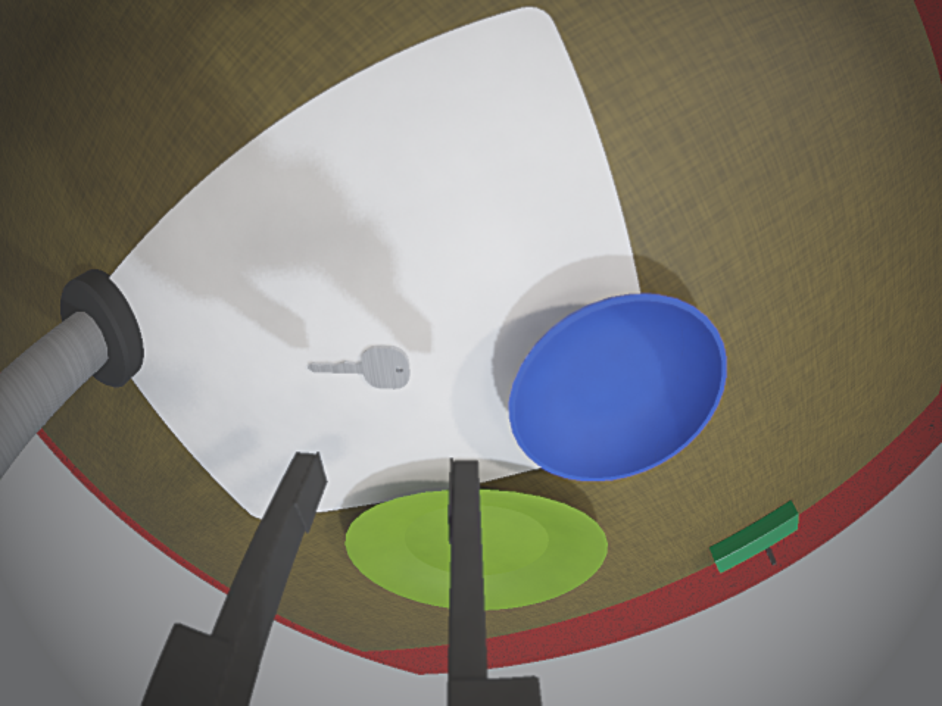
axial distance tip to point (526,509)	7.4 centimetres
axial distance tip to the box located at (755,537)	6.3 centimetres
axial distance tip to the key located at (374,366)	7.1 centimetres
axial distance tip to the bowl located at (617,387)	6.6 centimetres
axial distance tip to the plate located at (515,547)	8.4 centimetres
